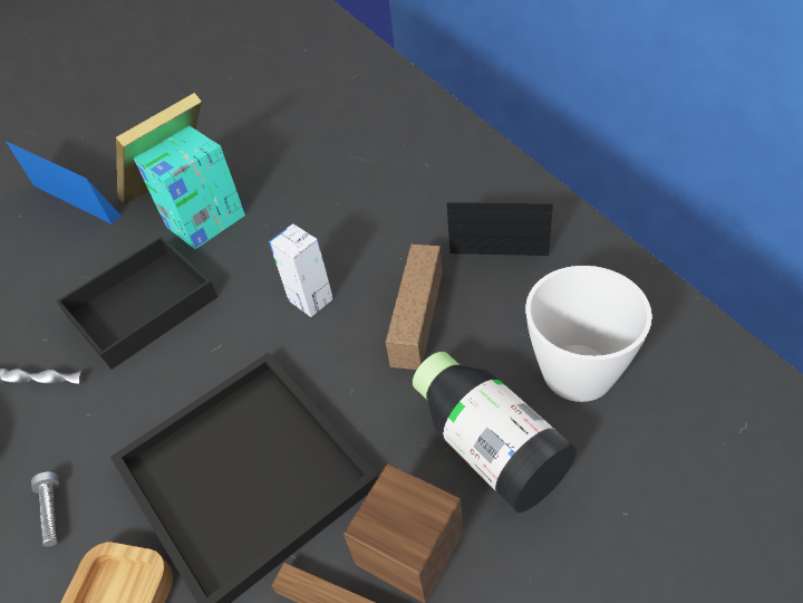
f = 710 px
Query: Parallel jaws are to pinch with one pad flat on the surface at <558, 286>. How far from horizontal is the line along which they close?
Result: about 8°
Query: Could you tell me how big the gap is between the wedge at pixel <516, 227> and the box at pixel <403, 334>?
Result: about 21 millimetres
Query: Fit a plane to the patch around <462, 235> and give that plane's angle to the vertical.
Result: about 0°
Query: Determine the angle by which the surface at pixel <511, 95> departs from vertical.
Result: about 0°
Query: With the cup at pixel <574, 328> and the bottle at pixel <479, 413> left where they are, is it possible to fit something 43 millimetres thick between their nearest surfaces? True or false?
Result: false
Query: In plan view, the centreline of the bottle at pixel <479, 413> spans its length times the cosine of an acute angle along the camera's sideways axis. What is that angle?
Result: about 52°
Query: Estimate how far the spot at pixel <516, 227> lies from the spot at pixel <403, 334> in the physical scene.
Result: about 125 millimetres
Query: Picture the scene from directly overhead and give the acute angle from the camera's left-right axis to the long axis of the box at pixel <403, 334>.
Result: about 79°
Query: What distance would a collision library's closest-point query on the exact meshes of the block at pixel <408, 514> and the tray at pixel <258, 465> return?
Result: about 13 millimetres
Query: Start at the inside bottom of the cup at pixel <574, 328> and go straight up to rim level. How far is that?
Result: about 61 millimetres
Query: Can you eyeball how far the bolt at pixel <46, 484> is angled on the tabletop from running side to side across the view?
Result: about 67°
